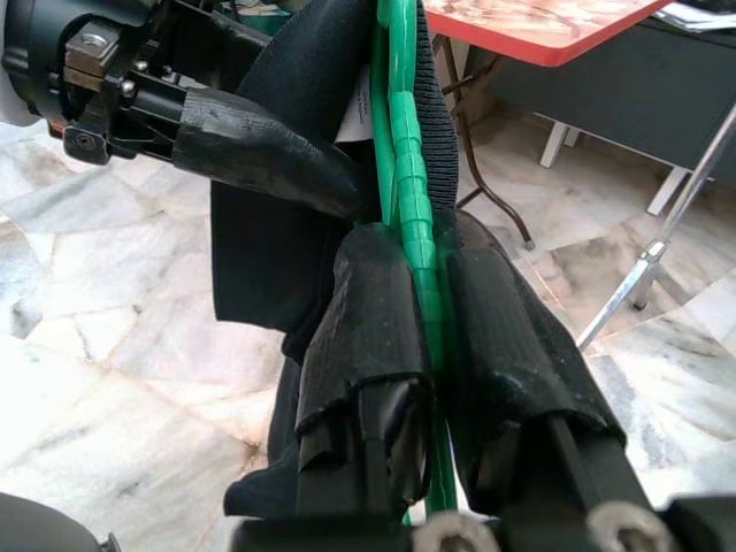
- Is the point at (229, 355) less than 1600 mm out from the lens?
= yes
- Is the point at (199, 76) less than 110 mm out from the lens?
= no
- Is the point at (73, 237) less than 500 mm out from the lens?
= no
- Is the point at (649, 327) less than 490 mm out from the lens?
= no
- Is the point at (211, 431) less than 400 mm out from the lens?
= no
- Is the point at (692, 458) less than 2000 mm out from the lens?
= yes
